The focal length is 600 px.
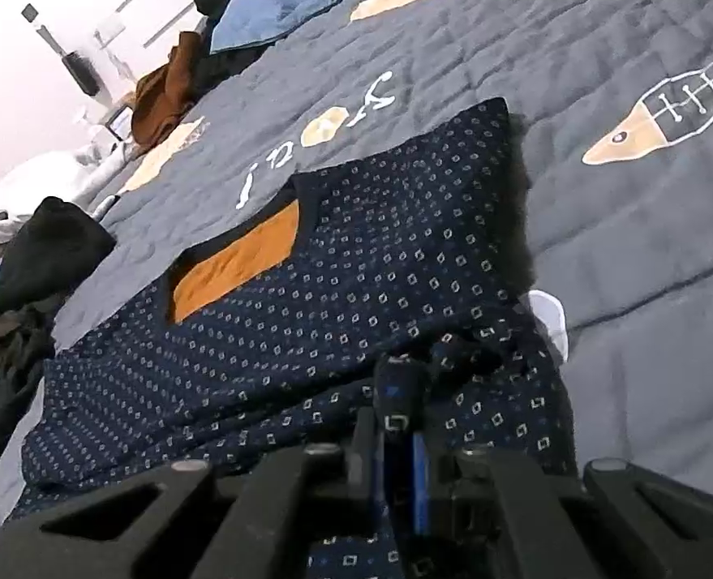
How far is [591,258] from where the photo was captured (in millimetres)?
266

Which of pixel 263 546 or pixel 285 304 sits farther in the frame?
pixel 285 304

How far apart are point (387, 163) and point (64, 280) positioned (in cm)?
57.7

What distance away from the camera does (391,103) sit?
53.6 cm

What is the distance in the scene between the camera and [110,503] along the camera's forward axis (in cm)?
8.1

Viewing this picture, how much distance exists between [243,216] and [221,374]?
0.819 feet

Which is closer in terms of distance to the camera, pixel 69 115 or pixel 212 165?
pixel 212 165

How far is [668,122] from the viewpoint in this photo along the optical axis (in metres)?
0.286

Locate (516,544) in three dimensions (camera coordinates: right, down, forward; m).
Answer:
(0.019, 0.032, 0.068)

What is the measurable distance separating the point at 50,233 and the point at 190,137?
30.8cm

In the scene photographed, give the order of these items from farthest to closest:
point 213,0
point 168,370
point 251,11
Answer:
1. point 213,0
2. point 251,11
3. point 168,370

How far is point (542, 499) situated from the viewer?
0.264 ft

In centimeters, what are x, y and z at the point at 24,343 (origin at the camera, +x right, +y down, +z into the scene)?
(-43.6, 7.2, 70.6)

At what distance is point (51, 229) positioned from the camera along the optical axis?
32.40 inches

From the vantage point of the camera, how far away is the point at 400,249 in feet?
1.041

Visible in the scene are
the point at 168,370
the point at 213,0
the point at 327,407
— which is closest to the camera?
the point at 327,407

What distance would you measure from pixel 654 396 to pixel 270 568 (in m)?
0.180

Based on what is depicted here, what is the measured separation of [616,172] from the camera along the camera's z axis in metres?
0.292

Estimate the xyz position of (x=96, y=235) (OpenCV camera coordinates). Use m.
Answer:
(-0.378, -0.076, 0.818)

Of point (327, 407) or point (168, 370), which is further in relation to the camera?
point (168, 370)

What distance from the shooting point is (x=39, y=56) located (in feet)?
6.632

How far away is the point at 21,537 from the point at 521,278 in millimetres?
259

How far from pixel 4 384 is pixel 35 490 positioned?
26.4 cm
